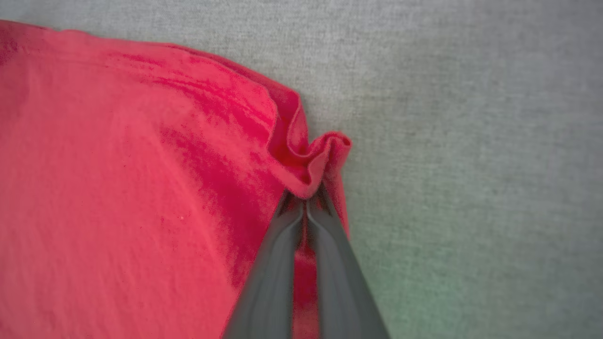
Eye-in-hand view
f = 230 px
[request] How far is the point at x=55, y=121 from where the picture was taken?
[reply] 14.6 centimeters
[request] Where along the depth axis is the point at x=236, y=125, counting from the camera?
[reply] 12.0 centimeters
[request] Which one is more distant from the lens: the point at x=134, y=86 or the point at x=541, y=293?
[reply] the point at x=134, y=86
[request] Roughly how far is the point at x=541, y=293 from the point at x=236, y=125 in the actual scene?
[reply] 16.8 centimeters
